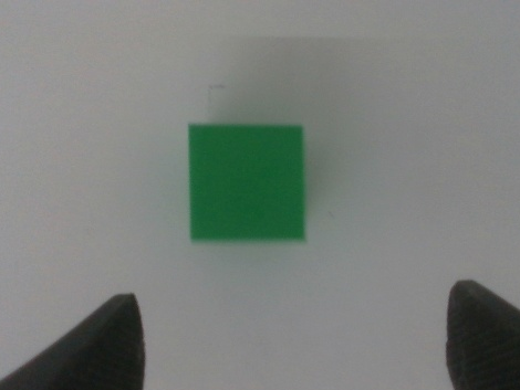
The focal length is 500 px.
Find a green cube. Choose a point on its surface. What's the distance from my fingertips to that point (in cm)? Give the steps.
Where the fingertips would meet: pixel (304, 321), depth ≈ 11.9 cm
Green cube: pixel (247, 186), depth ≈ 21.4 cm
Ahead = object depth − fingertip depth = 21.4 − 11.9 = 9.5 cm
Right of the fingertips ≈ -2.2 cm
Down from the fingertips ≈ -3.5 cm
Distance = √(ahead² + right² + down²) = √(9.5² + (-2.2)² + (-3.5)²) = 10.4 cm
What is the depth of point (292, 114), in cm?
26.2
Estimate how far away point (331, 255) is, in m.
0.263
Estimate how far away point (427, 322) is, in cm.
26.5
